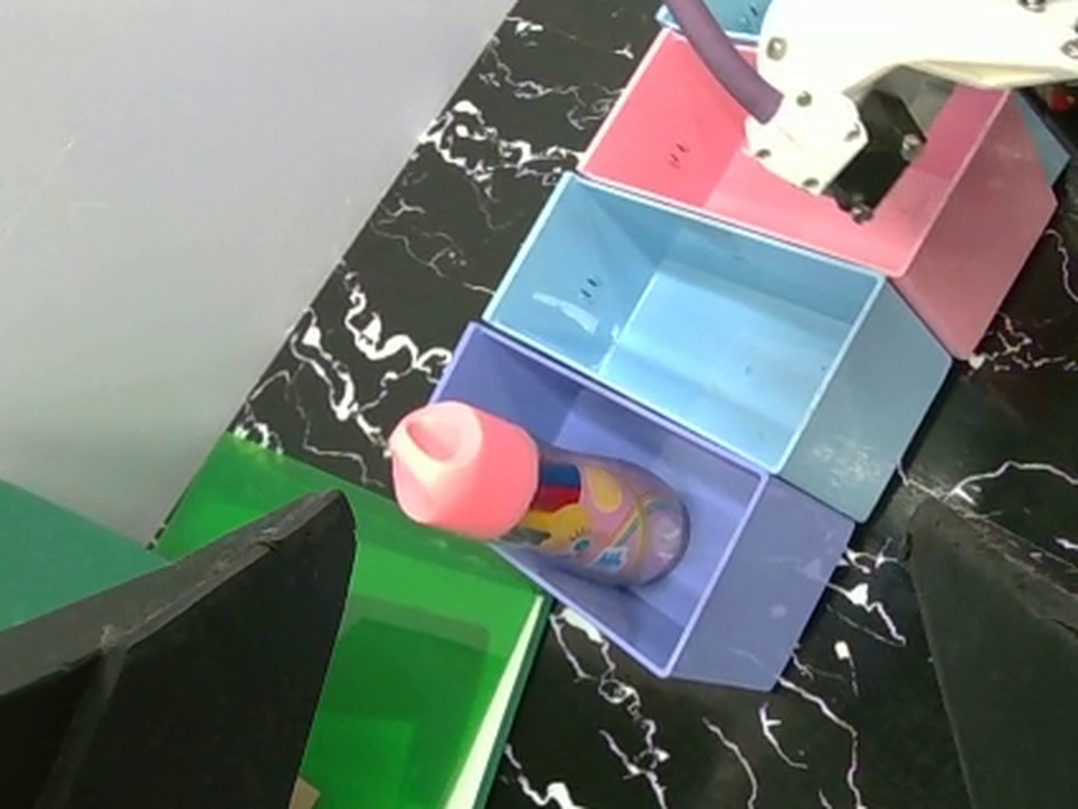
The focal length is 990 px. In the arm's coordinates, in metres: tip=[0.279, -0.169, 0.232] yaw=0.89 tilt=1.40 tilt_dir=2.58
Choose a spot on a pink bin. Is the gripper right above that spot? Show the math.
Pink bin: pixel (952, 237)
Going straight down, the gripper lands at: (1036, 738)
Offset right in the image: about 0.016 m (measured in the arm's xy plane; from this camera angle, the point appears left of the landing spot)
Offset up in the image: about 0.150 m
Image right, in the arm's axes = (cos(yaw), sin(yaw)) = (cos(0.89), sin(0.89)) = (0.629, 0.777)
Image up, in the arm's axes = (-sin(yaw), cos(yaw)) = (-0.777, 0.629)
Move = offset right * image right + offset up * image up = 0.016 * (0.629, 0.777) + 0.150 * (-0.777, 0.629) = (-0.106, 0.107) m
New position = tip + move = (0.279, -0.169) + (-0.106, 0.107) = (0.173, -0.062) m
Length of the move = sqrt((-0.106)^2 + 0.107^2) = 0.151 m
Lined up (within 0.02 m)? 0.151 >= 0.02, so no
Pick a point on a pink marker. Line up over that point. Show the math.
Pink marker: pixel (473, 478)
Going straight down, the gripper lands at: (1036, 738)
Offset right in the image: about -0.129 m
Offset up in the image: about 0.075 m
Image right, in the arm's axes = (cos(yaw), sin(yaw)) = (cos(0.89), sin(0.89)) = (0.629, 0.777)
Image up, in the arm's axes = (-sin(yaw), cos(yaw)) = (-0.777, 0.629)
Move = offset right * image right + offset up * image up = -0.129 * (0.629, 0.777) + 0.075 * (-0.777, 0.629) = (-0.139, -0.053) m
New position = tip + move = (0.279, -0.169) + (-0.139, -0.053) = (0.140, -0.222) m
Length of the move = sqrt((-0.139)^2 + (-0.053)^2) = 0.149 m
Lined up already (within 0.02 m)? 0.149 >= 0.02, so no
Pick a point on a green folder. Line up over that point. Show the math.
Green folder: pixel (445, 620)
Going straight down, the gripper lands at: (1036, 738)
Offset right in the image: about -0.261 m
Offset up in the image: about 0.078 m
Image right, in the arm's axes = (cos(yaw), sin(yaw)) = (cos(0.89), sin(0.89)) = (0.629, 0.777)
Image up, in the arm's axes = (-sin(yaw), cos(yaw)) = (-0.777, 0.629)
Move = offset right * image right + offset up * image up = -0.261 * (0.629, 0.777) + 0.078 * (-0.777, 0.629) = (-0.225, -0.154) m
New position = tip + move = (0.279, -0.169) + (-0.225, -0.154) = (0.054, -0.323) m
Length of the move = sqrt((-0.225)^2 + (-0.154)^2) = 0.273 m
Lined up already (within 0.02 m)? 0.273 >= 0.02, so no
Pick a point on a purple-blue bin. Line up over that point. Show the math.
Purple-blue bin: pixel (721, 620)
Going straight down, the gripper lands at: (1036, 738)
Offset right in the image: about -0.079 m
Offset up in the image: about 0.037 m
Image right, in the arm's axes = (cos(yaw), sin(yaw)) = (cos(0.89), sin(0.89)) = (0.629, 0.777)
Image up, in the arm's axes = (-sin(yaw), cos(yaw)) = (-0.777, 0.629)
Move = offset right * image right + offset up * image up = -0.079 * (0.629, 0.777) + 0.037 * (-0.777, 0.629) = (-0.078, -0.038) m
New position = tip + move = (0.279, -0.169) + (-0.078, -0.038) = (0.201, -0.207) m
Length of the move = sqrt((-0.078)^2 + (-0.038)^2) = 0.087 m
Lined up already (within 0.02 m)? 0.087 >= 0.02, so no
